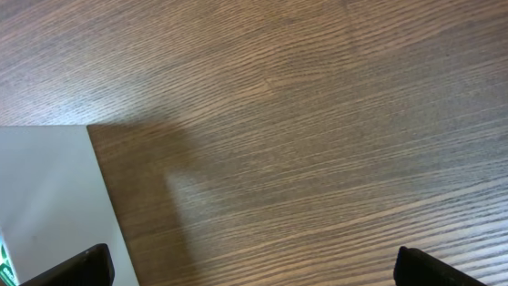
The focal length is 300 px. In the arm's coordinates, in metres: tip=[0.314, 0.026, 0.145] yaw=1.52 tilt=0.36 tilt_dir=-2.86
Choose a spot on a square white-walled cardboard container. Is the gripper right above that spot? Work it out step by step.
Square white-walled cardboard container: at (36, 167)
Spot straight below the gripper: (284, 176)
Gap right in the image: about -0.173 m
Gap up in the image: about 0.012 m
Image right, in the arm's axes = (cos(yaw), sin(yaw)) = (cos(1.52), sin(1.52)) = (0.051, 0.999)
Image up, in the arm's axes = (-sin(yaw), cos(yaw)) = (-0.999, 0.051)
Move = gap right * image right + gap up * image up = -0.173 * (0.051, 0.999) + 0.012 * (-0.999, 0.051) = (-0.021, -0.172) m
Goal = tip + move = (0.314, 0.026) + (-0.021, -0.172) = (0.293, -0.146) m
Distance to move = sqrt((-0.021)^2 + (-0.172)^2) = 0.173 m
Lined up (within 0.02 m)? 0.173 >= 0.02, so no
